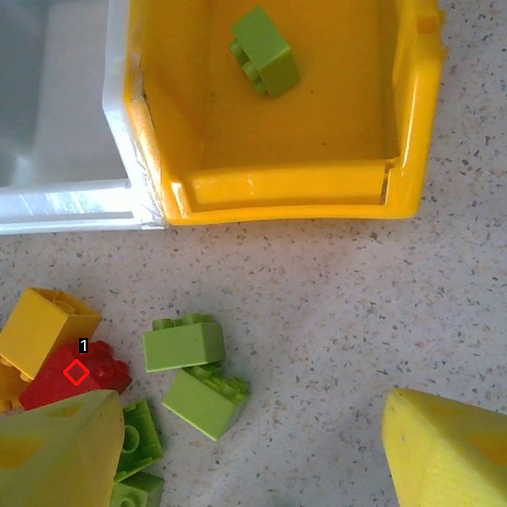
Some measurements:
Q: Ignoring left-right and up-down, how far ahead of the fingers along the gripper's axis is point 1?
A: 9.0 cm
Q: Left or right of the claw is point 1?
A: left
